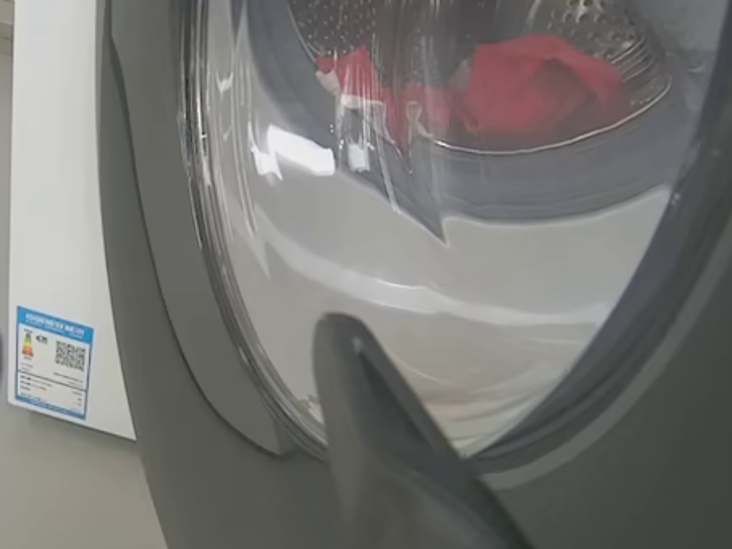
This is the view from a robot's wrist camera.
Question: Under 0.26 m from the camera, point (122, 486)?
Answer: No

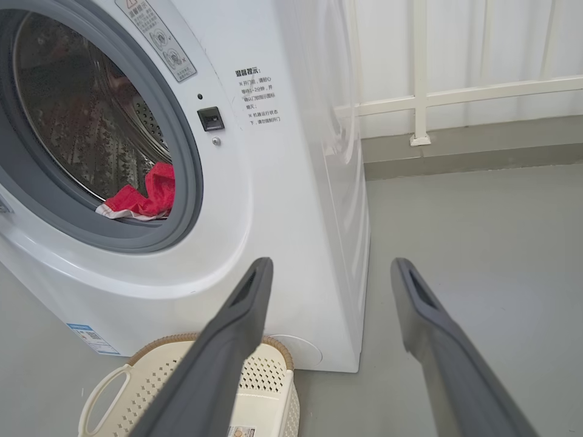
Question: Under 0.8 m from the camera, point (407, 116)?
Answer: No

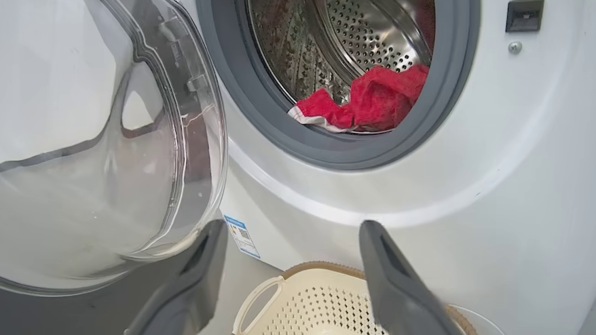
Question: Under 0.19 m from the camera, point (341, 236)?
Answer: No

